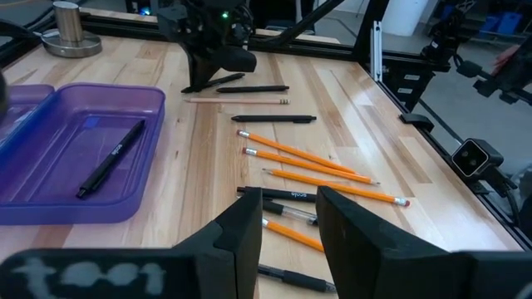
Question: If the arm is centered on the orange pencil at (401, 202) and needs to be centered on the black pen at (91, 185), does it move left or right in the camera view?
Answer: left

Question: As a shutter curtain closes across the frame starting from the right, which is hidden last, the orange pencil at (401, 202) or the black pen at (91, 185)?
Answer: the black pen

